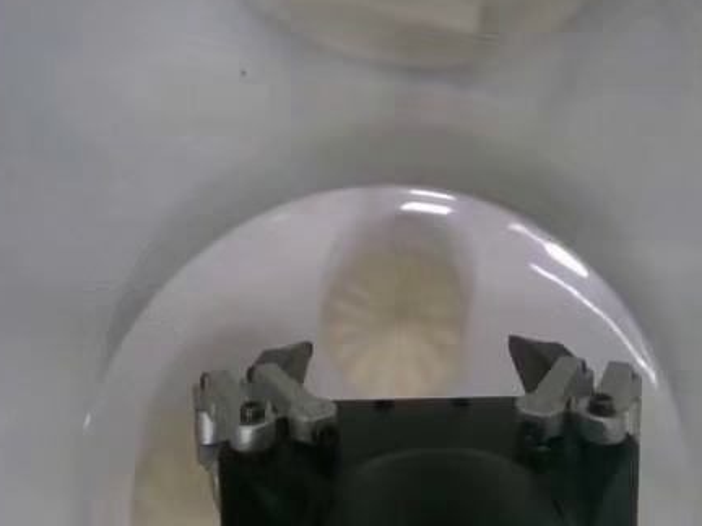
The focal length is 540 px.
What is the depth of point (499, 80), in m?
0.333
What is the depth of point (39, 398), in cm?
28.5
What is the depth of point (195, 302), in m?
0.282
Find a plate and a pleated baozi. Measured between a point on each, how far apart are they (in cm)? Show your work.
Plate: at (202, 286), depth: about 28.2 cm
Pleated baozi: at (395, 309), depth: about 30.3 cm
Gap across the image: about 10.2 cm
Depth gap = 30.3 - 28.2 = 2.1 cm
Total distance = sqrt(gap across the image^2 + depth gap^2) = sqrt(10.2^2 + 2.1^2) = 10.4 cm
